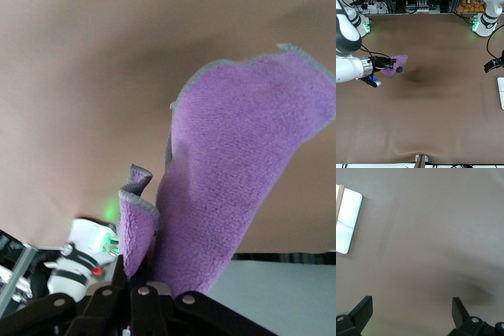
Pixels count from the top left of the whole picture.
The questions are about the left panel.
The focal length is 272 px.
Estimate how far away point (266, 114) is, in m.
0.169
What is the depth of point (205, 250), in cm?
15.0
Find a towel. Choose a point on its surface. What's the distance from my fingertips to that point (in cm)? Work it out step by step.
Where the fingertips would meet: at (132, 267), depth ~ 16.4 cm
Towel: at (233, 176), depth ~ 15.9 cm
Forward = object depth - fingertip depth = 15.9 - 16.4 = -0.5 cm
Right of the fingertips ~ 5.9 cm
Down from the fingertips ~ -5.6 cm
Distance = sqrt(forward**2 + right**2 + down**2) = sqrt((-0.5)**2 + 5.9**2 + (-5.6)**2) = 8.1 cm
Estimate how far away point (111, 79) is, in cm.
46.1
